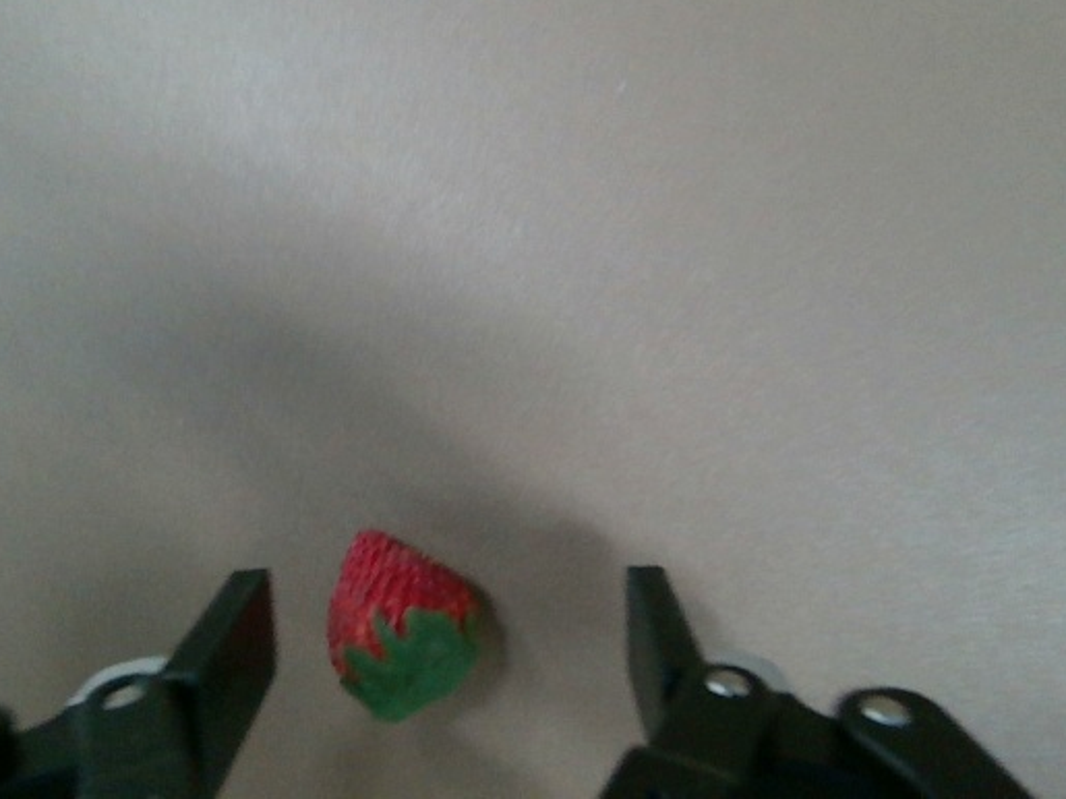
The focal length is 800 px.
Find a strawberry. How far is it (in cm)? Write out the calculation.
Location: (402, 617)
Edges: (361, 698), (435, 562)
Apparent size = sqrt((435 - 361)^2 + (698 - 562)^2) = 155 px
Physical size ≈ 3.0 cm
Distance = focal length * physical size / apparent size = 800 * 3.0 / 155 = 15.5 cm
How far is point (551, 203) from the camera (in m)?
0.19
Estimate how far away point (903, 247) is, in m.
0.18
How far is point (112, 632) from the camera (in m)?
0.19
